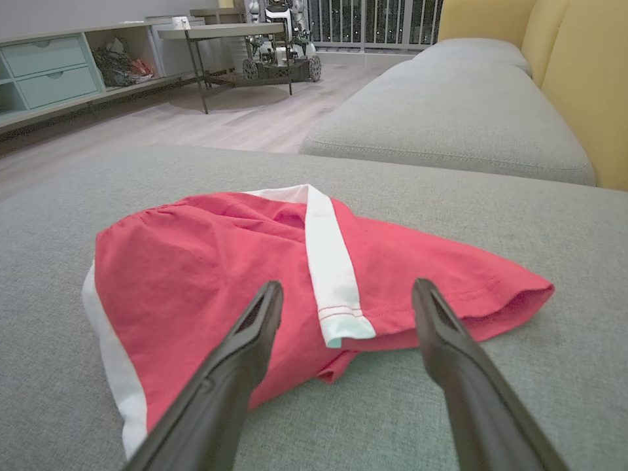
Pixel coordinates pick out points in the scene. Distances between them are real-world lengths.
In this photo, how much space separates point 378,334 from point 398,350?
3.3cm

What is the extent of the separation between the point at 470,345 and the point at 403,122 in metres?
0.590

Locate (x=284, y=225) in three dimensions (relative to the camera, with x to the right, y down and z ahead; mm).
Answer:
(-22, -7, 252)

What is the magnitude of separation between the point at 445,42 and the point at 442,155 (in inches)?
68.86

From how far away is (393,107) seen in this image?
0.659m

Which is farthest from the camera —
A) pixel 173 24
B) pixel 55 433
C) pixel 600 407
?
pixel 173 24

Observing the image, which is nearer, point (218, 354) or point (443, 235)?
point (218, 354)

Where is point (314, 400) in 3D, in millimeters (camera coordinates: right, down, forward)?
(1, 88, 174)

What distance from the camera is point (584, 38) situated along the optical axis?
2.361ft

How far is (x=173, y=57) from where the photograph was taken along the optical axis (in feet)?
7.363

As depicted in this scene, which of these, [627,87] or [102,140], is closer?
[627,87]

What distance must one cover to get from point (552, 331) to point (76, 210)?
0.439m

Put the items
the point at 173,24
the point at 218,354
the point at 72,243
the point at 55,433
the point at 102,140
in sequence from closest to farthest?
the point at 218,354, the point at 55,433, the point at 72,243, the point at 102,140, the point at 173,24

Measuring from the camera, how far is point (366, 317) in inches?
6.65

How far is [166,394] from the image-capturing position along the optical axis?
17.2cm

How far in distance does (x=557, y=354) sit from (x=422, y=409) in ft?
0.284

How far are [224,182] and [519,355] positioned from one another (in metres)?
0.321

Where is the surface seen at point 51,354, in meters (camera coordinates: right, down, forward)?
(-0.168, 0.077, 0.217)

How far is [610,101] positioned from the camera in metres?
0.507

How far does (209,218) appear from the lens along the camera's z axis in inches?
8.75

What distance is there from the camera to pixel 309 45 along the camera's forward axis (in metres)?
2.588

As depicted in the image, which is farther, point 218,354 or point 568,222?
point 568,222

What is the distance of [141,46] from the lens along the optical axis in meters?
2.140
